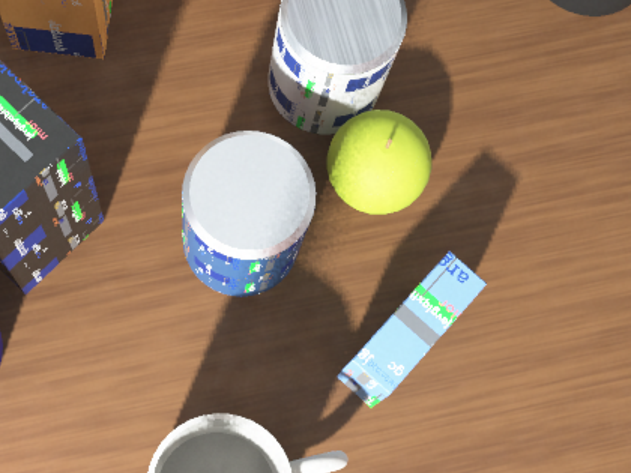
The can near (245, 212) is at a depth of 62.8 cm.
Point (547, 361) is at a depth of 73.9 cm.
Of the two, point (269, 6) and point (178, 434), the farther is point (269, 6).
The distance from the camera to point (377, 75) comes out to 68.0 cm.
Point (594, 63) lies at roughly 79.5 cm from the camera.
Measured from the camera, point (281, 44) is 67.6 cm away.
The can near (245, 212) lies at a distance from point (377, 75) of about 12.2 cm.
Point (209, 30) is at a depth of 77.1 cm.
